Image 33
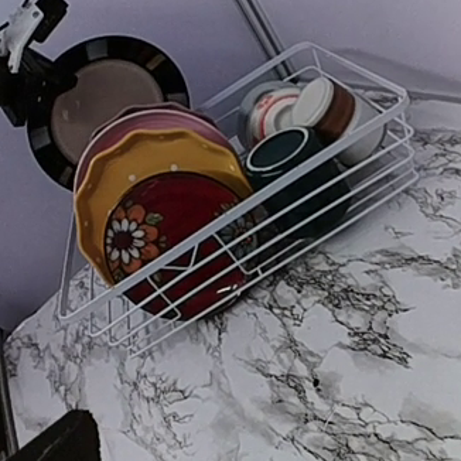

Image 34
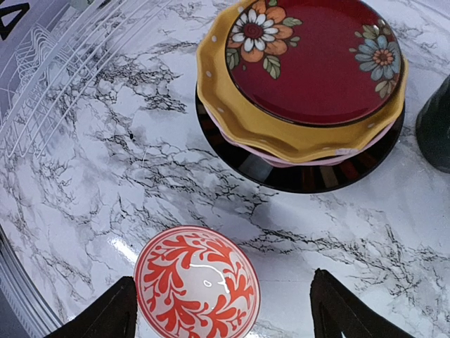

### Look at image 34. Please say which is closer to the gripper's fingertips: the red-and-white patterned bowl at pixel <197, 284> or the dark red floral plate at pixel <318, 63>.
the red-and-white patterned bowl

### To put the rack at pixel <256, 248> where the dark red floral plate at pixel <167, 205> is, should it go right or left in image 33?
left

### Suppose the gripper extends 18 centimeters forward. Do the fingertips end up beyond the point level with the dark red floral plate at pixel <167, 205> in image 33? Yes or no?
no

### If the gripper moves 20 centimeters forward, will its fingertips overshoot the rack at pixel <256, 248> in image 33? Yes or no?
no

